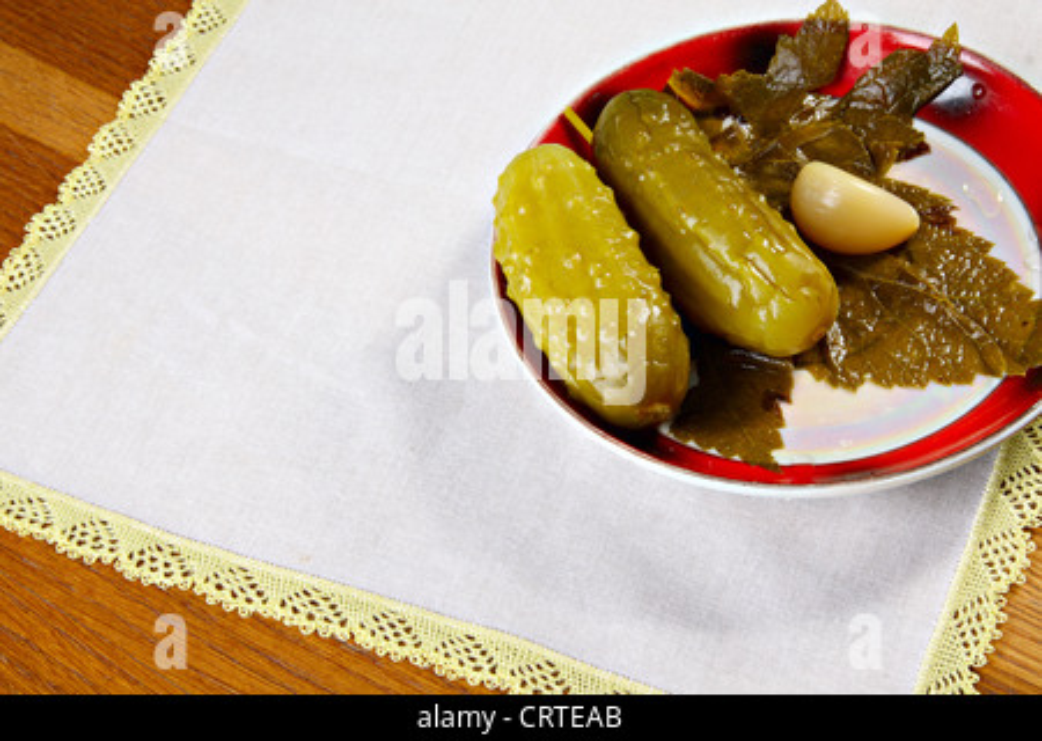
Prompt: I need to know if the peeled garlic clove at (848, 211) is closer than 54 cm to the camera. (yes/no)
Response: Yes

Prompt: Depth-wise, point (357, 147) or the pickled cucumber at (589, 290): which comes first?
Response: The closer one is the pickled cucumber at (589, 290).

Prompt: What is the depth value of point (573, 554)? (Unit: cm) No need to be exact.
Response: 38 cm or so.

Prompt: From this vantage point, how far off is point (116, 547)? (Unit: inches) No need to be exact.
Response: The depth is 16 in.

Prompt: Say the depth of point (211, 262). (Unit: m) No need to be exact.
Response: Approximately 0.44 m.

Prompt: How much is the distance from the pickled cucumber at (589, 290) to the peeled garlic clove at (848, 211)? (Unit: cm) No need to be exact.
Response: Roughly 7 cm in a straight line.

